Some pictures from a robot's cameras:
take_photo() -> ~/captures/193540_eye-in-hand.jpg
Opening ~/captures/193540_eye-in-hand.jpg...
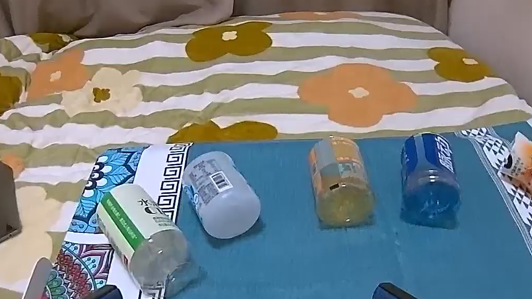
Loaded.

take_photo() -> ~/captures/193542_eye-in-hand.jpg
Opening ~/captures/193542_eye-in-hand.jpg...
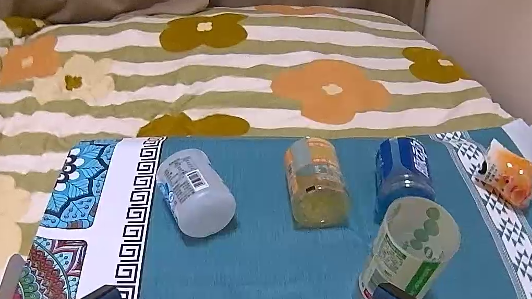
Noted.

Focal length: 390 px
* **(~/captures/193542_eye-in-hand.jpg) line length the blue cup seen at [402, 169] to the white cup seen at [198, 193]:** 20.6 centimetres
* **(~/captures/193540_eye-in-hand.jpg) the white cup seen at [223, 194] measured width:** 5.5 centimetres
